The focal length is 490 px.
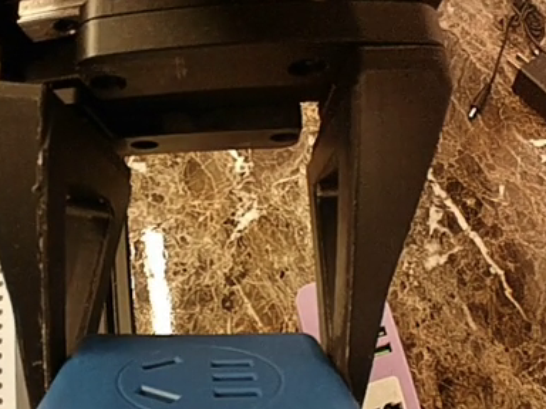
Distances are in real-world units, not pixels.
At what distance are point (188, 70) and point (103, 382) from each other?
6.2 centimetres

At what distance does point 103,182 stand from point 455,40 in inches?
13.83

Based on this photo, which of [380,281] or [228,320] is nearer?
[380,281]

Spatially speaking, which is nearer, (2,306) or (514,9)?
(2,306)

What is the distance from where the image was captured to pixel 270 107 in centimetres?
13.1

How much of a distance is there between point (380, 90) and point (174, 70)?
0.039m

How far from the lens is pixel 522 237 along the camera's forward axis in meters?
0.296

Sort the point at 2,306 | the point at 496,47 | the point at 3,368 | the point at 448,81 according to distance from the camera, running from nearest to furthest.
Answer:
the point at 448,81 → the point at 3,368 → the point at 2,306 → the point at 496,47

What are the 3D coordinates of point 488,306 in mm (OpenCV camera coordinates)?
(134, 59, 278)

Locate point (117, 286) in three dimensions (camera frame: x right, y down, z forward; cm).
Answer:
(-10.2, 5.3, 30.5)

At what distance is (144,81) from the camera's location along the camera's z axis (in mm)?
93

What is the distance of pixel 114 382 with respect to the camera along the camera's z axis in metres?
0.083

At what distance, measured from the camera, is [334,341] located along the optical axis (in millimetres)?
102

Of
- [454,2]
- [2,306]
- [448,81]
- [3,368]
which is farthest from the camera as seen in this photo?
[454,2]

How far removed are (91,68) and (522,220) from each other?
0.979 feet

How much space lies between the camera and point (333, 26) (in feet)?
0.270

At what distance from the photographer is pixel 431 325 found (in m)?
0.277

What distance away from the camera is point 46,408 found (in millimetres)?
71

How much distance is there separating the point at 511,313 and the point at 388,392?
4.06 inches

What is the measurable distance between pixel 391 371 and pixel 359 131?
187 mm

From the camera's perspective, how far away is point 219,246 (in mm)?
313

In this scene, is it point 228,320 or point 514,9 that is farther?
point 514,9

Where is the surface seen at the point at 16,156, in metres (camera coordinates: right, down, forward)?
(-0.050, -0.010, 0.086)
